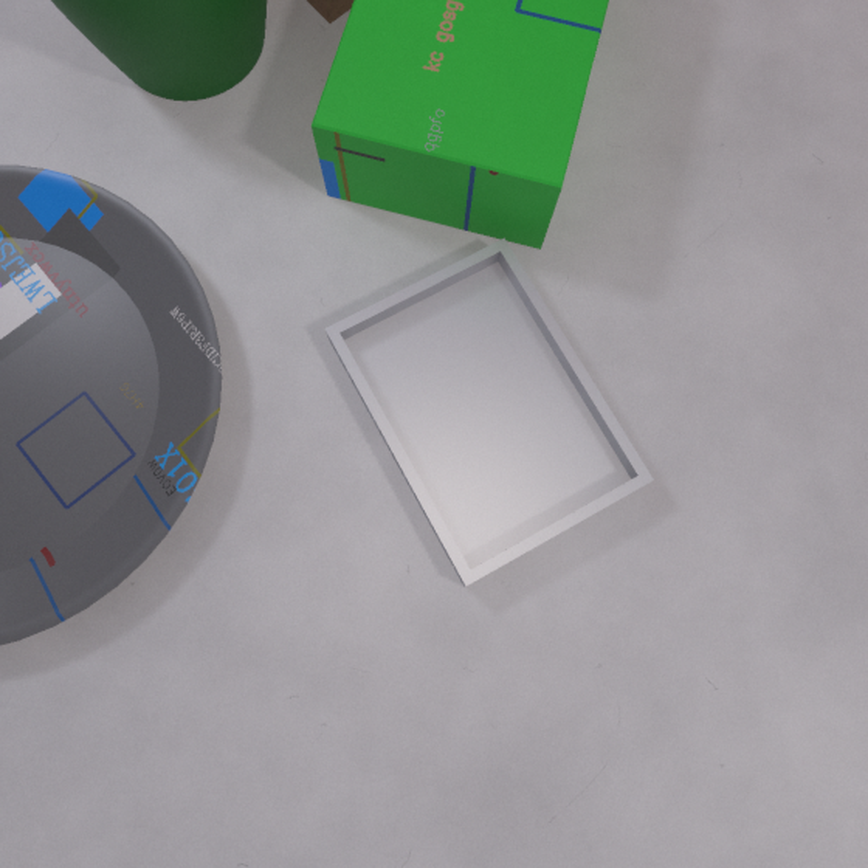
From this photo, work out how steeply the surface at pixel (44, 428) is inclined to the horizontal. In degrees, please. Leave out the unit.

0

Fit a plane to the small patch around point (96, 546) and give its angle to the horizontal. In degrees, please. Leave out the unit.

22

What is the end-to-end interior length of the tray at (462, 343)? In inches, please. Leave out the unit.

4

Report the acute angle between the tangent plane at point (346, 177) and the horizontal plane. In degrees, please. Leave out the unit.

90

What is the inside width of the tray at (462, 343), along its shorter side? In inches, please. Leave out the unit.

3

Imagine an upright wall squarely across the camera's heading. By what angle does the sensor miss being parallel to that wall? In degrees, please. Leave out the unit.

78

